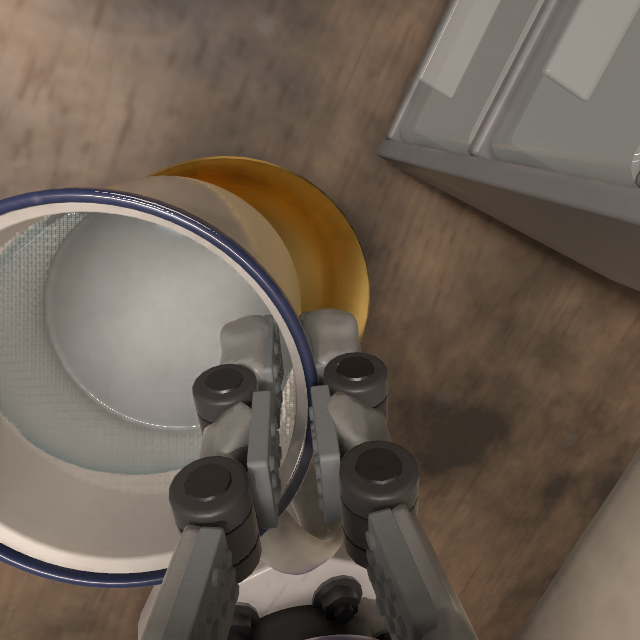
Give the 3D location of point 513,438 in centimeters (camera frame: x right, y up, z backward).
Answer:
(11.5, -7.1, -34.5)

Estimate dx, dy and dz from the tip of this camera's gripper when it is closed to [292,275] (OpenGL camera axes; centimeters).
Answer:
(-0.2, 2.5, -3.7)

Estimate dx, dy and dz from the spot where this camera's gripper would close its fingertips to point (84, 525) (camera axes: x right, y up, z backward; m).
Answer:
(-0.051, -0.037, -0.011)

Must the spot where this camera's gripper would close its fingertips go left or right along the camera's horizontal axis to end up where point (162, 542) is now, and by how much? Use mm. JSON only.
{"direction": "left", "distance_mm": 31}

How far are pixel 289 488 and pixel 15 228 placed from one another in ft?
0.26

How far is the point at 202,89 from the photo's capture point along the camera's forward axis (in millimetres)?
231

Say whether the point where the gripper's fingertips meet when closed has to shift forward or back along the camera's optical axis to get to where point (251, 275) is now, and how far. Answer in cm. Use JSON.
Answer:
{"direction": "back", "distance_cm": 2.1}

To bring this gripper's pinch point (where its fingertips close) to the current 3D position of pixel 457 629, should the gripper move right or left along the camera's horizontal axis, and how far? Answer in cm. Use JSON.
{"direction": "right", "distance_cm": 2.4}

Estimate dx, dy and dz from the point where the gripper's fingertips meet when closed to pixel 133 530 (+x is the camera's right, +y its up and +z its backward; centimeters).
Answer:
(-4.0, -3.9, -1.2)

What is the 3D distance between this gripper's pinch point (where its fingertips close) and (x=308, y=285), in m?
0.14

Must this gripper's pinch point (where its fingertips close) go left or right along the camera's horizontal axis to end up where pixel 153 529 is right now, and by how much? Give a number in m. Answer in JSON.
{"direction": "left", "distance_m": 0.035}

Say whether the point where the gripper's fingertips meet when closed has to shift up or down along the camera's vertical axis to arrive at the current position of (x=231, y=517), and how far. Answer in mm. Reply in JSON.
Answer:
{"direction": "down", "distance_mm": 18}

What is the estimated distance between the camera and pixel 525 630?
0.42 meters

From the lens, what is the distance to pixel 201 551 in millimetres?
83

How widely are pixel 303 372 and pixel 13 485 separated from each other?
7.9 centimetres

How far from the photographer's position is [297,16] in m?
0.23

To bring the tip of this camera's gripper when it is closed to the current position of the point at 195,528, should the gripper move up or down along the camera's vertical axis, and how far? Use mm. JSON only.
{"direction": "down", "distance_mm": 19}

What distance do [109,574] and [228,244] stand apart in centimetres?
8.1

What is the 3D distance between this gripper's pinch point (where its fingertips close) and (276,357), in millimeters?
6

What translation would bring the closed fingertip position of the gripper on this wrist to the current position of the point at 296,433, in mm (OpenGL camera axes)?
(1, -12, 6)
